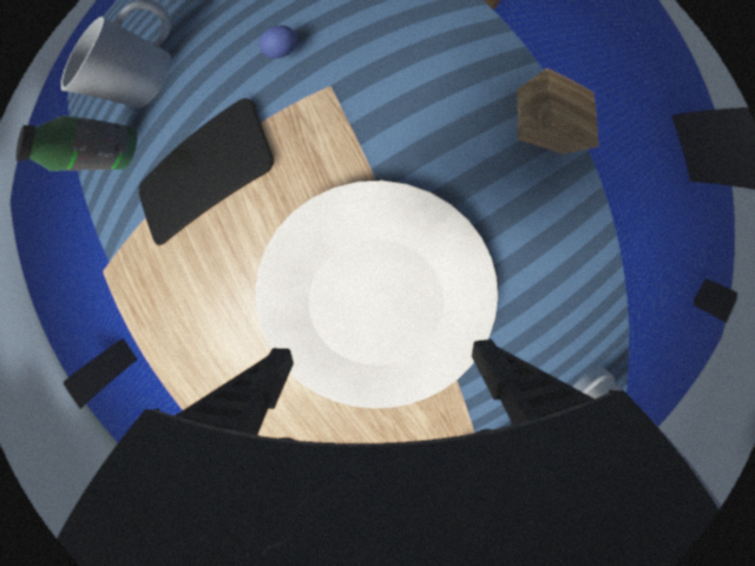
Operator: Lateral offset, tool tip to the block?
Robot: Right: 12.0 centimetres.
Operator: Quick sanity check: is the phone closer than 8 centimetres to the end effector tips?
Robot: No.
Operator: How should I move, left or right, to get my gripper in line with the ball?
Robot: Left.
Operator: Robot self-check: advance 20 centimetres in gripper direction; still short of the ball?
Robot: No.
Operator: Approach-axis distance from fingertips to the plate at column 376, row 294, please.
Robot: 10.5 centimetres.
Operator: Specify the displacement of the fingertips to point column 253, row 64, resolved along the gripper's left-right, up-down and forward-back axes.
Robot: Left: 10.8 centimetres, up: 18.8 centimetres, forward: 11.9 centimetres.
